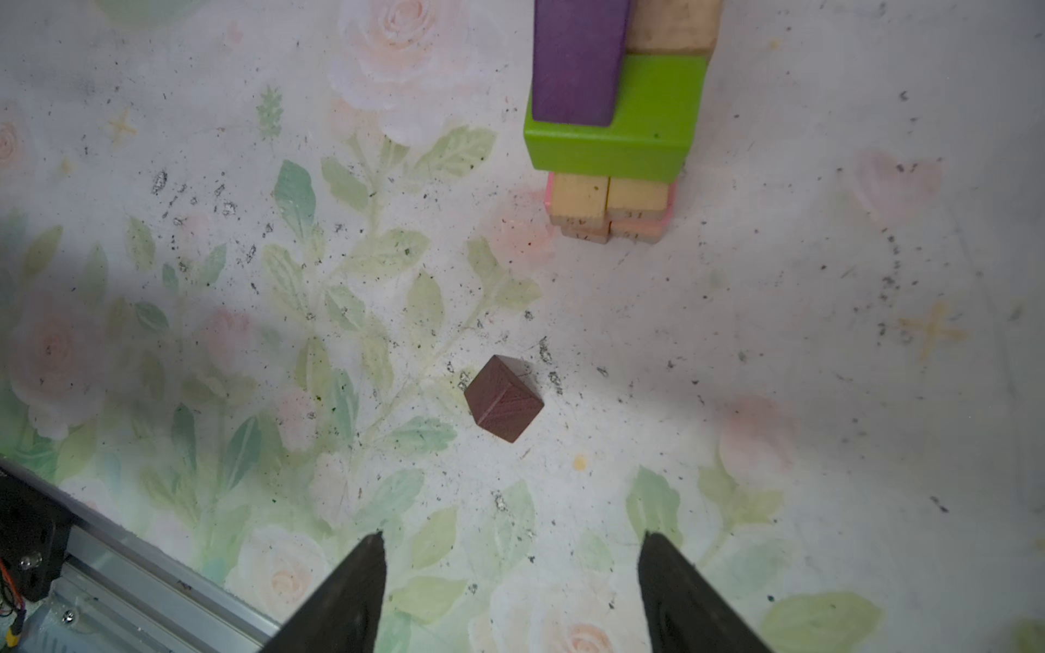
### Say the depth of the purple block at pixel (578, 28).
11.3 centimetres

### How far should the jaws open to grab the dark-brown block at pixel (506, 404)?
4.0 centimetres

### Order the tan block at pixel (578, 191) and the dark-brown block at pixel (506, 404) by distance to the camera: which is closest?
the tan block

